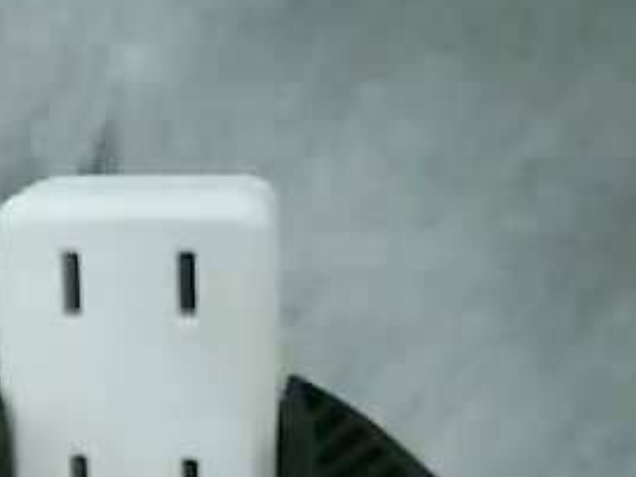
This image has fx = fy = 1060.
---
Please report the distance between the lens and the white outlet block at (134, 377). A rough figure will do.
5 inches
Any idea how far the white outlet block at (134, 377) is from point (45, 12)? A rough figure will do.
7 inches
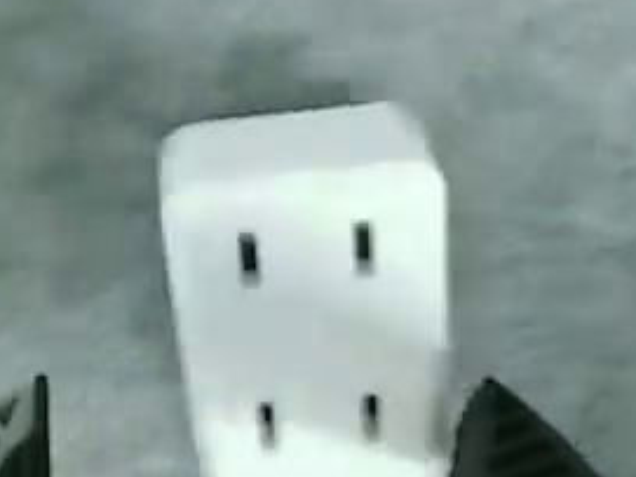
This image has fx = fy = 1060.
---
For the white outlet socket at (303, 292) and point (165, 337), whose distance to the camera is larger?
point (165, 337)
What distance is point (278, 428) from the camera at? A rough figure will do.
6 inches
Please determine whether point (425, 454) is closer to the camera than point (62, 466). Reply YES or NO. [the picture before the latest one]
NO
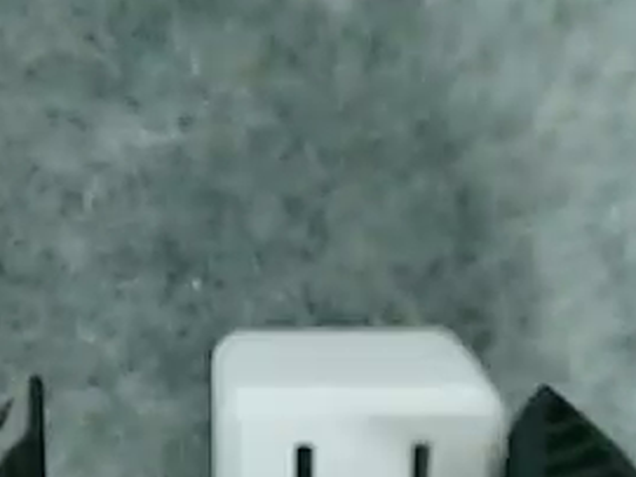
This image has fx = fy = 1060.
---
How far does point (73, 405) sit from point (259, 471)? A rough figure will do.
1 inch
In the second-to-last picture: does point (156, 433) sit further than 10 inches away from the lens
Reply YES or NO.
NO
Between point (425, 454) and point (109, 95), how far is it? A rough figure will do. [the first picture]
5 inches
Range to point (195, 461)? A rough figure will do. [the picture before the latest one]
6 inches
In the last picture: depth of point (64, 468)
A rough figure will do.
5 inches
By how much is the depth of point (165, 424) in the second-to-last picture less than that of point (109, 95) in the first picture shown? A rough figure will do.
4 inches
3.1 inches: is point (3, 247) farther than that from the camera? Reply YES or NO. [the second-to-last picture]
YES
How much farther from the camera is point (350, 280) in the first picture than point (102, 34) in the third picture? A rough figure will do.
6 inches
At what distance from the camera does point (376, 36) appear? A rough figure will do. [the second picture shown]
5 inches
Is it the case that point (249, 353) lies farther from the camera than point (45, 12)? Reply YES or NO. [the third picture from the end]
NO
